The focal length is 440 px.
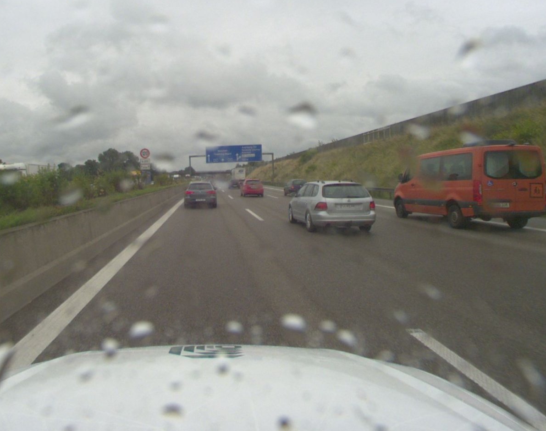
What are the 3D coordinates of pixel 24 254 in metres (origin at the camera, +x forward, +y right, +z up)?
(5.34, -3.22, -0.51)

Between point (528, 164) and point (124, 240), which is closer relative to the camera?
point (124, 240)

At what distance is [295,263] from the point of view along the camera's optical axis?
8.16 m

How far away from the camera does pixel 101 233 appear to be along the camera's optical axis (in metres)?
9.37

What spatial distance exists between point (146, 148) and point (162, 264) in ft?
86.8

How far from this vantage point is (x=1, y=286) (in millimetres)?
4643

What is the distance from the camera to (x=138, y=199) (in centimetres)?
1503

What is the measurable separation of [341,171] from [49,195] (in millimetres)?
53073

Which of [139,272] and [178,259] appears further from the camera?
[178,259]

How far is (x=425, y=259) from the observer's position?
348 inches

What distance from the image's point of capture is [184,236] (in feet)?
38.4

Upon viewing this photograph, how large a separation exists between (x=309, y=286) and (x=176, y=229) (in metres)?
7.63

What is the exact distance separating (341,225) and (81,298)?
691cm

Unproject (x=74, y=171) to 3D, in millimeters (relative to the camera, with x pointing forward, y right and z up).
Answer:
(15493, -7434, 1603)

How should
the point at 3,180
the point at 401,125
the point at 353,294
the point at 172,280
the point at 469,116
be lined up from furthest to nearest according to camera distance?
the point at 401,125 > the point at 469,116 > the point at 3,180 > the point at 172,280 > the point at 353,294

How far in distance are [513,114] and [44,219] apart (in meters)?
37.1

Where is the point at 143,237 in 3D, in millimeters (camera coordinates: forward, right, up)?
(11360, -3483, -579)

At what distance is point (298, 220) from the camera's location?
14498mm

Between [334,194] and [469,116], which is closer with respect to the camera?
[334,194]

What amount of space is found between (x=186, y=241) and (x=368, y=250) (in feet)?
13.7

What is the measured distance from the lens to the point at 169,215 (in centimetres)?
1833

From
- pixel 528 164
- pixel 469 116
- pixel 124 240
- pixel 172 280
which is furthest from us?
pixel 469 116

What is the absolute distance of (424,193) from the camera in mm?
15893
